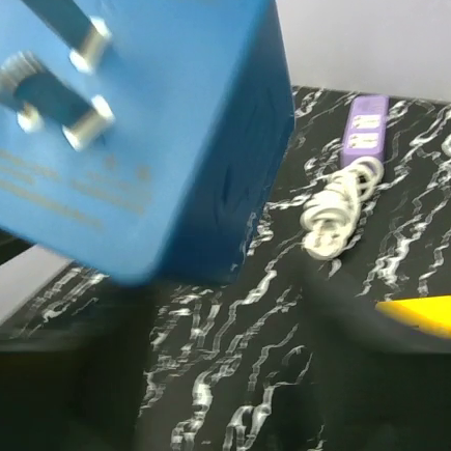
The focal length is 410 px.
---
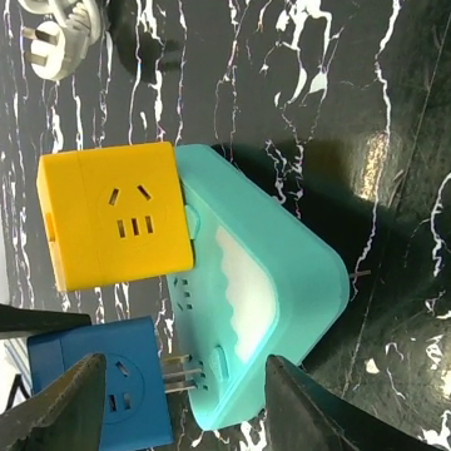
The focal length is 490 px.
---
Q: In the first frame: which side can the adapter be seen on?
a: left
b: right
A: a: left
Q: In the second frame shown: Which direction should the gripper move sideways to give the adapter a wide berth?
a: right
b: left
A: a: right
